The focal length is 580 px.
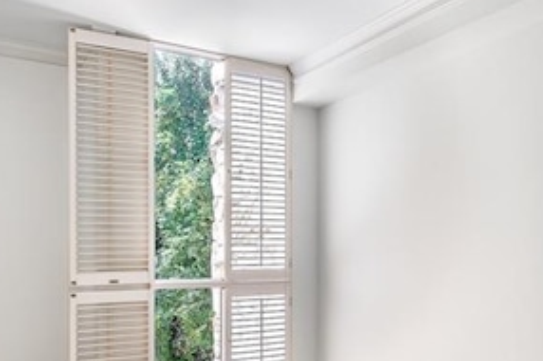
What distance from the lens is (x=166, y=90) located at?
647 cm

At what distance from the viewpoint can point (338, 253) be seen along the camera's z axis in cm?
485

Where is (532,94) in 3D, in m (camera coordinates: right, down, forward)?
(1.47, -0.47, 3.44)

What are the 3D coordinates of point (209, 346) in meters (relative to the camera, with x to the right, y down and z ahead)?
(-0.62, 1.67, 5.65)

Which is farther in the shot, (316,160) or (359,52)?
(316,160)

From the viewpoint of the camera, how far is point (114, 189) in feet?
13.6

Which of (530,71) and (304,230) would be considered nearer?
(530,71)

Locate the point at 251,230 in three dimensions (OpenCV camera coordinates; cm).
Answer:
(-17, 42, 468)

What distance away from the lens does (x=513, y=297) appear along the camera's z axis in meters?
3.38

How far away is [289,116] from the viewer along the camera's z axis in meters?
4.96

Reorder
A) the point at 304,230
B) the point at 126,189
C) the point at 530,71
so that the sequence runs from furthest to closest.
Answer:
the point at 304,230 > the point at 126,189 > the point at 530,71

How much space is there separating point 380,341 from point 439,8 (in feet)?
7.57

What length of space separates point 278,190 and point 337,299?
1032 mm

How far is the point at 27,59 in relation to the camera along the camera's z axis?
14.5 feet

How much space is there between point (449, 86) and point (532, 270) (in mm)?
1338

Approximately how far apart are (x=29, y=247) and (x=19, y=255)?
0.29 feet

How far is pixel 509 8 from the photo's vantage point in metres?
3.44

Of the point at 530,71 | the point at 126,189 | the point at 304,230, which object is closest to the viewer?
the point at 530,71

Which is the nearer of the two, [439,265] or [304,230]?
[439,265]

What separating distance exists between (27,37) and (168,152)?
2.23 meters

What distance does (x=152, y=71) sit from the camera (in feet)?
14.2

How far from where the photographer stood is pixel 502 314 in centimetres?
343

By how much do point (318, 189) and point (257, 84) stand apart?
1030mm
